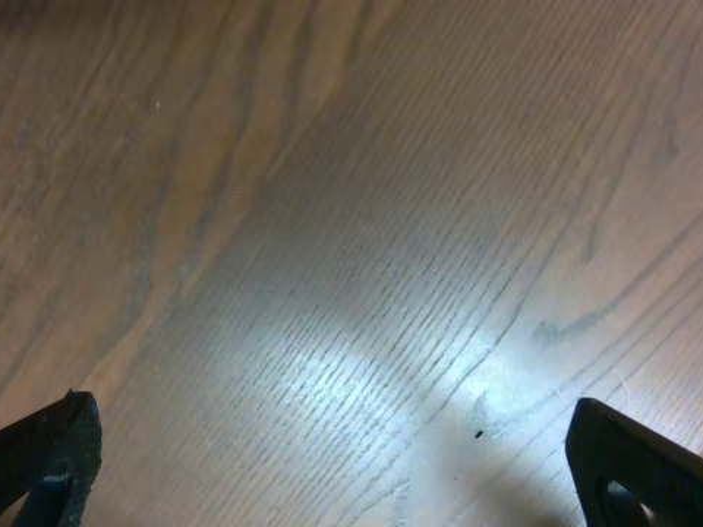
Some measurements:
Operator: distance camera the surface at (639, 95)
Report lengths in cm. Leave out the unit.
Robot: 26
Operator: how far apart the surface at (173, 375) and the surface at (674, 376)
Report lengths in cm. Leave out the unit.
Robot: 32
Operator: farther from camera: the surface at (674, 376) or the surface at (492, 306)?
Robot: surface at (674, 376)
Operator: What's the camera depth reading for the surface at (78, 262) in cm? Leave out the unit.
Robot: 22
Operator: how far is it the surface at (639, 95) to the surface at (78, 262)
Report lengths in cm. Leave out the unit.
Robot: 31
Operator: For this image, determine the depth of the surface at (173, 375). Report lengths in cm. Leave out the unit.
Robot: 25
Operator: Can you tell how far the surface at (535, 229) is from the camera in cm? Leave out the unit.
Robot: 27
